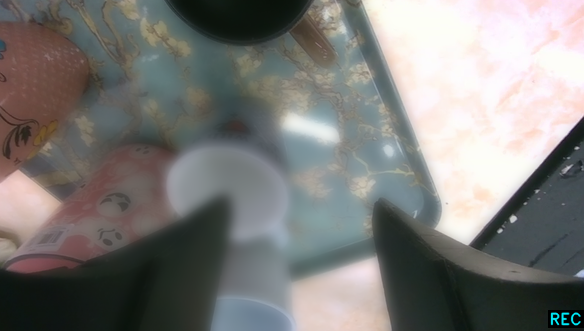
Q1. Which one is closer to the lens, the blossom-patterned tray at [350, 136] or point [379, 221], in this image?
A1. Point [379, 221].

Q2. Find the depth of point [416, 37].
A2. Roughly 21.3 cm.

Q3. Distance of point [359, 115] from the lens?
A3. Roughly 24.4 cm.

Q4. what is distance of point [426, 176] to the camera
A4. Roughly 25.7 cm.

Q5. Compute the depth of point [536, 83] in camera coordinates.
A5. Roughly 22.6 cm.

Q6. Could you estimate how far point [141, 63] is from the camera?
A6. Roughly 22.7 cm.

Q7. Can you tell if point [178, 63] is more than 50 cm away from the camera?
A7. No.

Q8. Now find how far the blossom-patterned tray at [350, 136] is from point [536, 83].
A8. Roughly 14.1 cm.

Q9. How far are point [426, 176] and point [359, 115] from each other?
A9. Roughly 7.6 cm.

